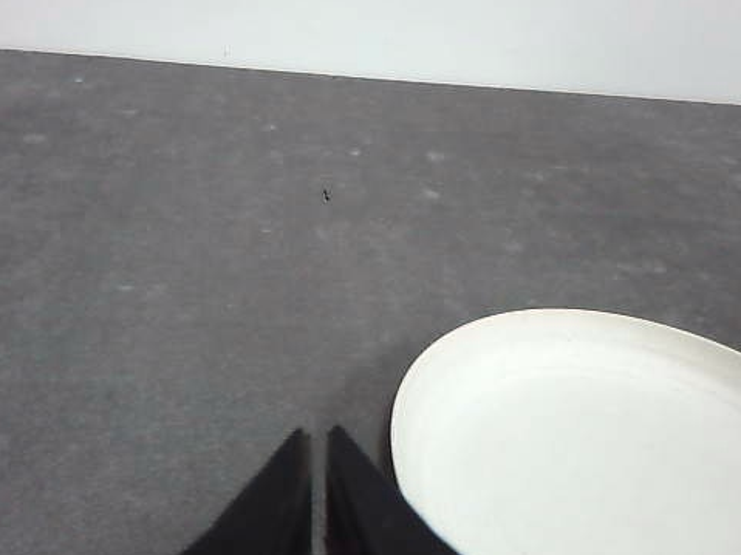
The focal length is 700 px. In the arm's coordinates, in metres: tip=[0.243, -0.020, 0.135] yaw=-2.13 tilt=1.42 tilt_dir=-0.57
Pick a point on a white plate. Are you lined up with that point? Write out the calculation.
White plate: at (600, 481)
Going straight down, the gripper lands: below the image
Offset right in the image ~ 0.119 m
Offset up in the image ~ 0.115 m
Image right, in the arm's axes = (cos(yaw), sin(yaw)) = (cos(-2.13), sin(-2.13)) = (-0.531, -0.848)
Image up, in the arm's axes = (-sin(yaw), cos(yaw)) = (0.848, -0.531)
Move = offset right * image right + offset up * image up = 0.119 * (-0.531, -0.848) + 0.115 * (0.848, -0.531) = (0.034, -0.162) m
Target = tip + move = (0.243, -0.020) + (0.034, -0.162) = (0.277, -0.182) m
Length of the move = sqrt(0.034**2 + (-0.162)**2) = 0.166 m
Lined up (within 0.02 m)? 0.166 >= 0.02, so no
